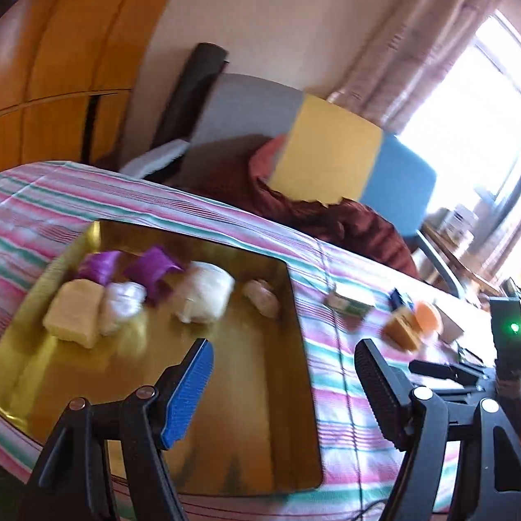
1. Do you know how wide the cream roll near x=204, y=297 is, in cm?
Approx. 6.0 centimetres.
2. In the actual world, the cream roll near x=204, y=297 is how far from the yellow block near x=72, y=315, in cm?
Approx. 13.7 centimetres.
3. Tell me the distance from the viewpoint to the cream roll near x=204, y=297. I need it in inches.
Approx. 9.5 inches.
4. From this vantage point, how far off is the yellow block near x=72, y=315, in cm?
Approx. 17.0 centimetres.
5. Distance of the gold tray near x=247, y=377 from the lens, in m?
Approx. 0.242 metres.
